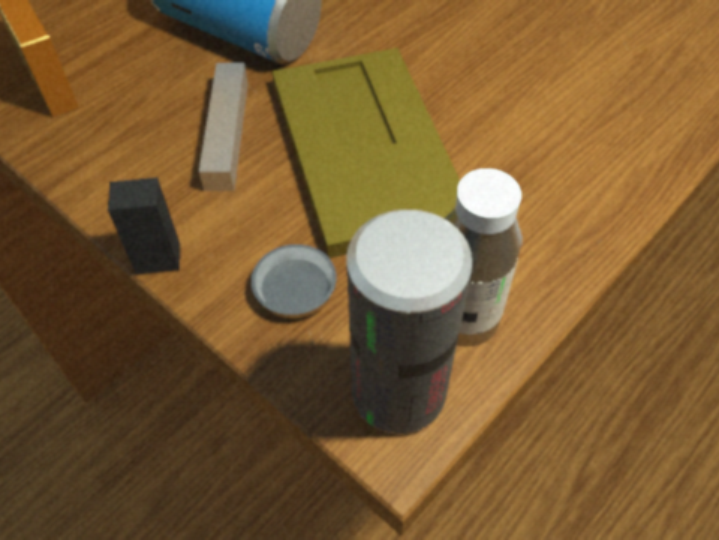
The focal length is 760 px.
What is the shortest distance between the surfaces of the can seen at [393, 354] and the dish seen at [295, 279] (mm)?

41 millimetres

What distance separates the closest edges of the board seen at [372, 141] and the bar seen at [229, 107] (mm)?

20 millimetres

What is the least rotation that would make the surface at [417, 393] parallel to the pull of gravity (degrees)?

0 deg

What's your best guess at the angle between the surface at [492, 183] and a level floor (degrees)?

0 deg

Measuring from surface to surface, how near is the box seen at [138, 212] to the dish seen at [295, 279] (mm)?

49 millimetres

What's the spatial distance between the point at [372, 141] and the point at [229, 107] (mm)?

102 millimetres

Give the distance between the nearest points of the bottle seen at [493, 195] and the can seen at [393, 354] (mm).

17 millimetres

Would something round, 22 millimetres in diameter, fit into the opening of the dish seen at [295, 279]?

yes

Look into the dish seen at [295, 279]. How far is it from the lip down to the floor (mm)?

9 millimetres

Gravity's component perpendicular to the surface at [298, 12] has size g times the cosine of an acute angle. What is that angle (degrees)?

90 deg

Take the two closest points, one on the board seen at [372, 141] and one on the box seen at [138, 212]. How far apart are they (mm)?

88 millimetres

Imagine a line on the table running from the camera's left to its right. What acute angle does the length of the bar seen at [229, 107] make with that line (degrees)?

90 deg

